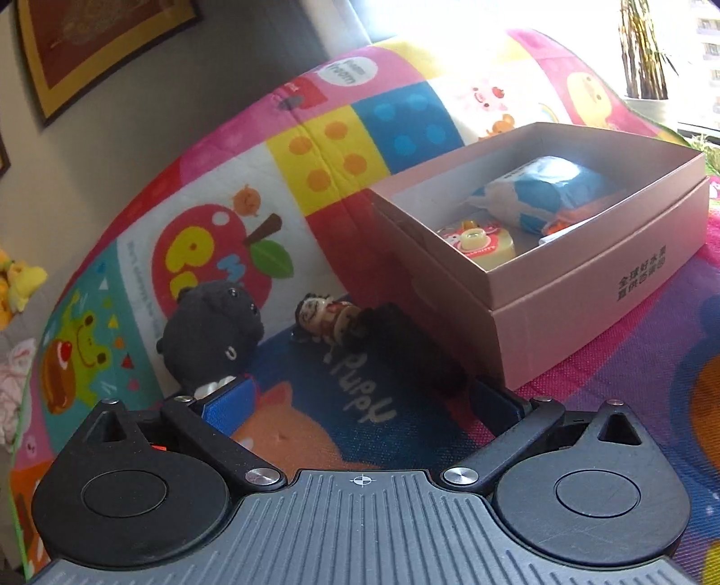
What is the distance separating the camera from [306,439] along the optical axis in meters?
0.173

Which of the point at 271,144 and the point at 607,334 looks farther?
the point at 271,144

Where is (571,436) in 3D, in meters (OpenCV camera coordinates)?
(0.062, 0.041, 0.079)

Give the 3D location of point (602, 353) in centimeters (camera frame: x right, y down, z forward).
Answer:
(12.1, 2.8, 13.5)

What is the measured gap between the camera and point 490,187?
0.255 meters

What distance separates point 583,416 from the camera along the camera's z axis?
81 mm

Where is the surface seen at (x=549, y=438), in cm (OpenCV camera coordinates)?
(5.4, 4.0, 7.9)

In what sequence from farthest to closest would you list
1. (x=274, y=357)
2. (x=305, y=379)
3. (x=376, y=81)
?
1. (x=376, y=81)
2. (x=274, y=357)
3. (x=305, y=379)

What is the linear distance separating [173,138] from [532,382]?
1.190m

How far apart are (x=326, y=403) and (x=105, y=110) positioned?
1249mm

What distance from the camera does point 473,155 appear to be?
280mm

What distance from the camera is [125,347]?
0.273 meters

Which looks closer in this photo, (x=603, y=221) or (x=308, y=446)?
(x=603, y=221)

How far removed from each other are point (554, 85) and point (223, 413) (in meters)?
0.540

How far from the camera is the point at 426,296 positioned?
0.761ft

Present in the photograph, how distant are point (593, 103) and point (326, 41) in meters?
0.476

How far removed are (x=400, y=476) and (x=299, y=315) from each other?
0.181 metres

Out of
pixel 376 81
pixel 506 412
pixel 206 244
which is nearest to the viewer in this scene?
pixel 506 412

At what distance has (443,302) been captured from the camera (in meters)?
0.187

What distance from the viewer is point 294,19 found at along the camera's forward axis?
0.486 metres

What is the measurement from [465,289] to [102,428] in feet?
0.471

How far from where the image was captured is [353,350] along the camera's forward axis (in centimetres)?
22.1

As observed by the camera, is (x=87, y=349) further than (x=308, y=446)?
Yes
